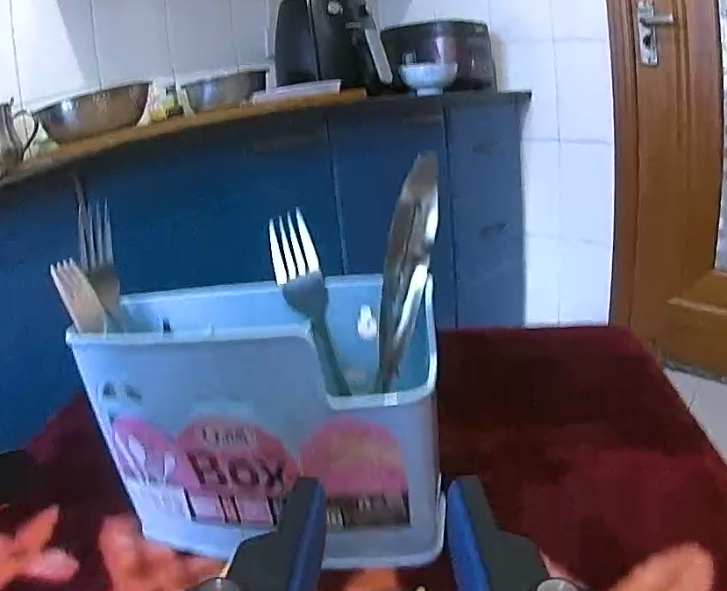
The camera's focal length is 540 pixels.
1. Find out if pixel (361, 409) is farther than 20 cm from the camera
yes
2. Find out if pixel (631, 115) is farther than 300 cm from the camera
no
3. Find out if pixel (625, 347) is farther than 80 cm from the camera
no
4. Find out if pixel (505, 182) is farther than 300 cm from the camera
no
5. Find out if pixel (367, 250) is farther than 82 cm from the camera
yes
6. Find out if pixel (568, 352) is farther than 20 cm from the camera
yes
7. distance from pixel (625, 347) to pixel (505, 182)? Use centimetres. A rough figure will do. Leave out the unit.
112
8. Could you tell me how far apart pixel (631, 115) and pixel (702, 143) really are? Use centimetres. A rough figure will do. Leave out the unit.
21
